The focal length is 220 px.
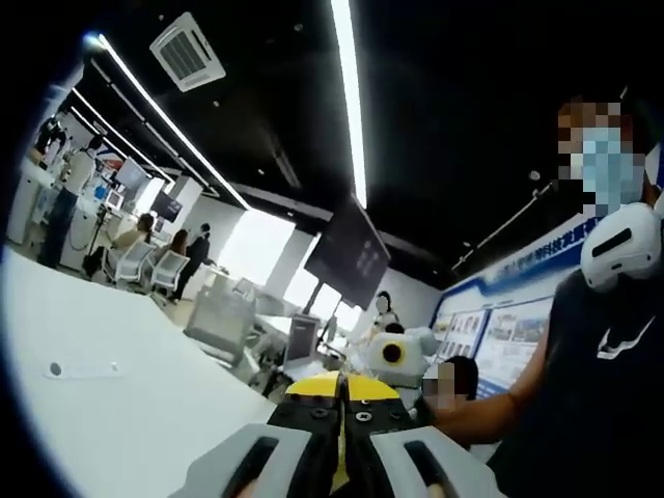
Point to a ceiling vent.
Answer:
(187, 51)

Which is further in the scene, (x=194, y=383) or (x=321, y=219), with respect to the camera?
(x=321, y=219)

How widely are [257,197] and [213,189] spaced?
1823mm

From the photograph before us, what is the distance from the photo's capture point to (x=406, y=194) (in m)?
2.799

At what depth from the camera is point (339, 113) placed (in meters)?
1.948

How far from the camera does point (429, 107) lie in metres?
1.414

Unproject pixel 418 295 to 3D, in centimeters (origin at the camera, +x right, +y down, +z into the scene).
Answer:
(161.7, 52.6, 449.6)

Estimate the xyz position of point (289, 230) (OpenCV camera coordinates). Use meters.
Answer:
(-1.314, -0.983, 5.267)

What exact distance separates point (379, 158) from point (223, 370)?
100.79 inches

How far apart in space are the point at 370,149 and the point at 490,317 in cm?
233.0

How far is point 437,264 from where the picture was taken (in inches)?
150.04

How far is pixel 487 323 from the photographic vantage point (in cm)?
197.3

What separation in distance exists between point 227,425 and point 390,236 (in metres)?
3.850

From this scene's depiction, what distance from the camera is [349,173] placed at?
9.803 ft

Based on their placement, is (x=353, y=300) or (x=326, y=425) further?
(x=353, y=300)

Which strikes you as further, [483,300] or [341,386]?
[483,300]

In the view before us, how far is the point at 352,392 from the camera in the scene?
8.5 centimetres

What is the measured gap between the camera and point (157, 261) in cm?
210.4
